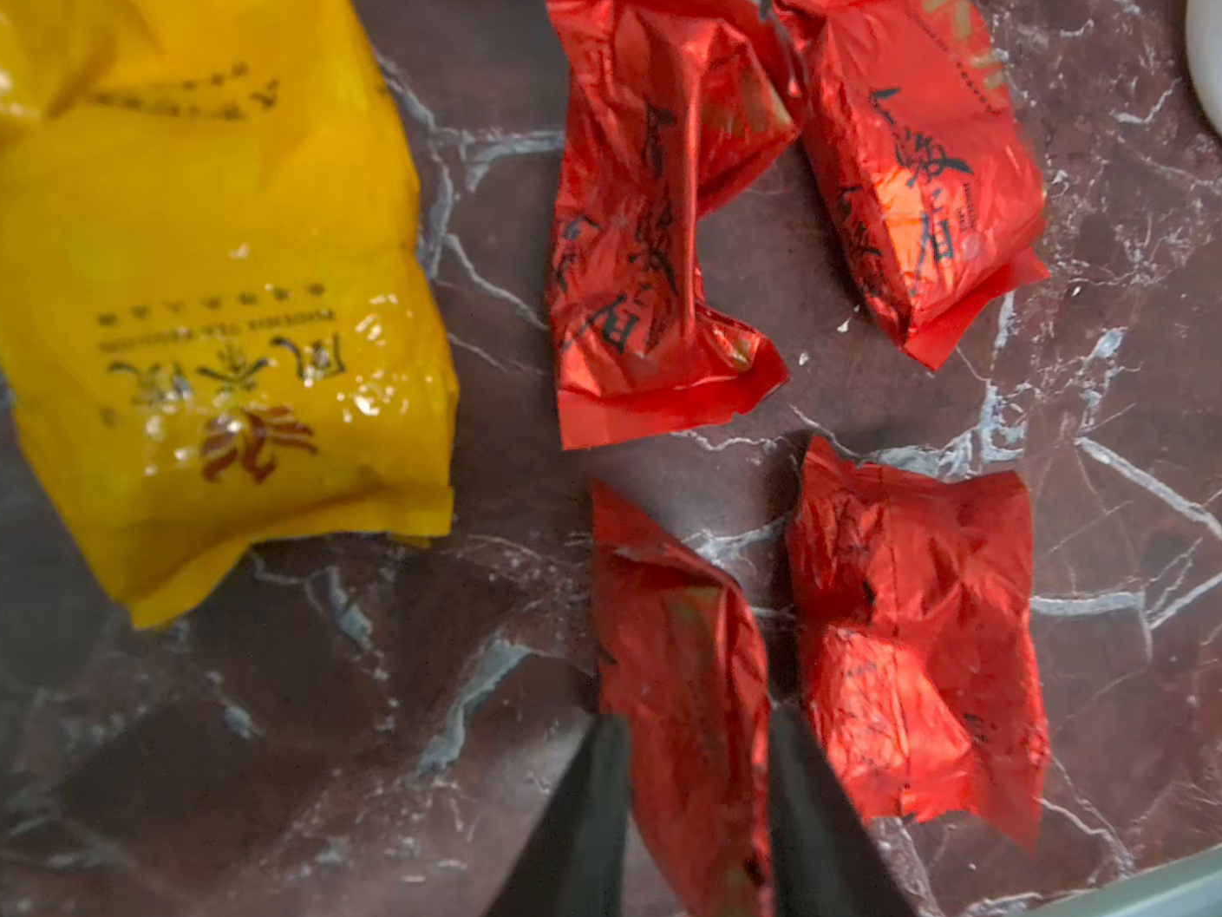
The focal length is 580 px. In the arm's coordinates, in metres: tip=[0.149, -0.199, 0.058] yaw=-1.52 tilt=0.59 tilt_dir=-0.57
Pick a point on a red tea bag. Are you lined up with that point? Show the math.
Red tea bag: at (907, 547)
Spot straight below the gripper: (690, 729)
Offset right in the picture ≈ 0.054 m
Offset up in the picture ≈ 0.021 m
Picture right, in the arm's axes = (cos(yaw), sin(yaw)) = (cos(-1.52), sin(-1.52)) = (0.051, -0.999)
Picture up, in the arm's axes = (-sin(yaw), cos(yaw)) = (0.999, 0.051)
Move = offset right * picture right + offset up * picture up = 0.054 * (0.051, -0.999) + 0.021 * (0.999, 0.051) = (0.024, -0.053) m
New position = tip + move = (0.149, -0.199) + (0.024, -0.053) = (0.173, -0.252) m
Distance to move = sqrt(0.024^2 + (-0.053)^2) = 0.058 m
Lined up (within 0.02 m)? 0.058 >= 0.02, so no
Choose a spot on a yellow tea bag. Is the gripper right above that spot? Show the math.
Yellow tea bag: at (161, 146)
Spot straight below the gripper: (690, 729)
Offset right in the picture ≈ -0.077 m
Offset up in the picture ≈ 0.087 m
Picture right, in the arm's axes = (cos(yaw), sin(yaw)) = (cos(-1.52), sin(-1.52)) = (0.051, -0.999)
Picture up, in the arm's axes = (-sin(yaw), cos(yaw)) = (0.999, 0.051)
Move = offset right * picture right + offset up * picture up = -0.077 * (0.051, -0.999) + 0.087 * (0.999, 0.051) = (0.083, 0.081) m
New position = tip + move = (0.149, -0.199) + (0.083, 0.081) = (0.232, -0.118) m
Distance to move = sqrt(0.083^2 + 0.081^2) = 0.116 m
Lined up (within 0.02 m)? 0.116 >= 0.02, so no
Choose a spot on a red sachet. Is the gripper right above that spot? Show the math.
Red sachet: at (931, 182)
Spot straight below the gripper: (690, 729)
Offset right in the picture ≈ 0.068 m
Offset up in the picture ≈ 0.099 m
Picture right, in the arm's axes = (cos(yaw), sin(yaw)) = (cos(-1.52), sin(-1.52)) = (0.051, -0.999)
Picture up, in the arm's axes = (-sin(yaw), cos(yaw)) = (0.999, 0.051)
Move = offset right * picture right + offset up * picture up = 0.068 * (0.051, -0.999) + 0.099 * (0.999, 0.051) = (0.102, -0.063) m
New position = tip + move = (0.149, -0.199) + (0.102, -0.063) = (0.251, -0.262) m
Distance to move = sqrt(0.102^2 + (-0.063)^2) = 0.120 m
Lined up (within 0.02 m)? 0.120 >= 0.02, so no
